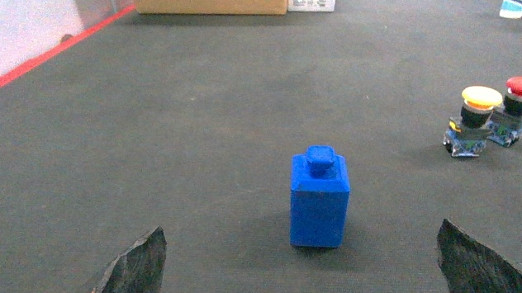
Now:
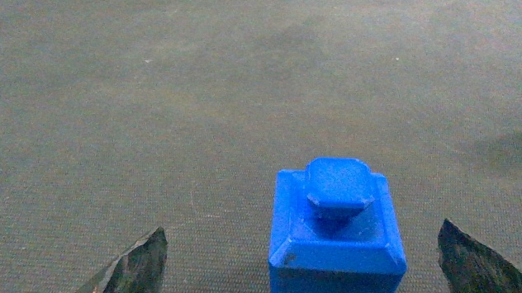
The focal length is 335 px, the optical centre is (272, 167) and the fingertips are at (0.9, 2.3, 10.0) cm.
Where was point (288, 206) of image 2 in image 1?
[300, 167]
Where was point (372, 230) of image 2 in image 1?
[335, 175]
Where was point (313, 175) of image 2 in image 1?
[310, 152]
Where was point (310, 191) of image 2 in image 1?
[308, 157]
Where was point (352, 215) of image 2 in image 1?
[326, 168]
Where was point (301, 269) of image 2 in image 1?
[305, 191]
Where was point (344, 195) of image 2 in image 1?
[322, 158]
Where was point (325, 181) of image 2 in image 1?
[313, 154]
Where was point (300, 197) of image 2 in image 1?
[304, 164]
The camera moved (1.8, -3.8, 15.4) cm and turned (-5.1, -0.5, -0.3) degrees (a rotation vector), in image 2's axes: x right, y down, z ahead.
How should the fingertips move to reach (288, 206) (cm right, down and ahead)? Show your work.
Same point in image 1: (300, 167)
Lens distortion: small
Without the rotation = (300, 167) rotated by (5.1, 0.5, 0.3) degrees = (303, 137)
Shift in y = 137 - 206 = -69 px
Pixels from centre = 137 - 167 = -30 px
Depth = (focal length × move down - pixels from centre × move ahead) / shift = (335 × (-3.8) - (-30) × 15.4) / (-69) = (-1273 - (-462)) / (-69) = -811 / (-69) = 11.8 cm
Right of the camera = (x - centre x) × depth / focal length = (288 - 272) × 11.8 / 335 = 0.6 cm
Down from the camera = (y - centre y) × depth / focal length = (206 - 167) × 11.8 / 335 = 1.4 cm
Offset = (right, down, depth) - fingertips = (0.6, 1.4, 11.8) - (0.9, 2.3, 10.0) = (-0.3, -0.9, 1.8) cm
Is that point where the fingertips would close? no
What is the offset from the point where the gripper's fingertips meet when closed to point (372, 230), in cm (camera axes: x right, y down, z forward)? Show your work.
Same point in image 1: (335, 175)
Lens distortion: small
Without the rotation = (335, 175) rotated by (5.1, 0.5, 0.3) degrees = (338, 145)
Shift in y = 145 - 230 = -85 px
Pixels from centre = 145 - 167 = -22 px
Depth = (focal length × move down - pixels from centre × move ahead) / shift = (335 × (-3.8) - (-22) × 15.4) / (-85) = (-1273 - (-338.8)) / (-85) = -934.2 / (-85) = 11.0 cm
Right of the camera = (x - centre x) × depth / focal length = (372 - 272) × 11.0 / 335 = 3.3 cm
Down from the camera = (y - centre y) × depth / focal length = (230 - 167) × 11.0 / 335 = 2.1 cm
Offset = (right, down, depth) - fingertips = (3.3, 2.1, 11.0) - (0.9, 2.3, 10.0) = (2.4, -0.2, 1.0) cm
Is that point where the fingertips would close? maybe
